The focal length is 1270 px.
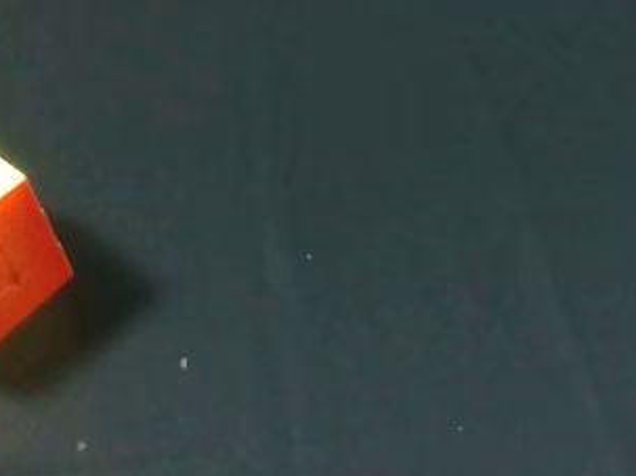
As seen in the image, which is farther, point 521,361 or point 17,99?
point 17,99

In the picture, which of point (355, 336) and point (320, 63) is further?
point (320, 63)

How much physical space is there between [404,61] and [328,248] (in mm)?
104

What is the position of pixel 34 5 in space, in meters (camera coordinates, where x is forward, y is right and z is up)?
(0.575, -0.122, 0.101)

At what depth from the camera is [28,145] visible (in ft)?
1.700

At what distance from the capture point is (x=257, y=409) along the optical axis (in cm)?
42.8

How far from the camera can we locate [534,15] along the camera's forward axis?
544mm

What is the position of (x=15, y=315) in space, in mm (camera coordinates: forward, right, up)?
(455, -103, -27)

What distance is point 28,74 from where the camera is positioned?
1.789ft

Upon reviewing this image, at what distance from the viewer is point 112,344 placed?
0.450 m

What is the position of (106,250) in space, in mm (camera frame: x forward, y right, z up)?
(479, -77, -5)

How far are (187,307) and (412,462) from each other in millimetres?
102

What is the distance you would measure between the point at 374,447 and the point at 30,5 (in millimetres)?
273

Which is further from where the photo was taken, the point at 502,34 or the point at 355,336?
the point at 502,34

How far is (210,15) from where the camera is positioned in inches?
22.10

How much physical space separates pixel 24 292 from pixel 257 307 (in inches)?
3.10

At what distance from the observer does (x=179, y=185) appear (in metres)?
0.497

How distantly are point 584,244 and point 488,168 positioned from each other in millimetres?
51

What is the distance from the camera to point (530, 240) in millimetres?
464

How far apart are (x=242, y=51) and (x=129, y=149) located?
69mm

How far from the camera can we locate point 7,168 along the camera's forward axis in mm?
427
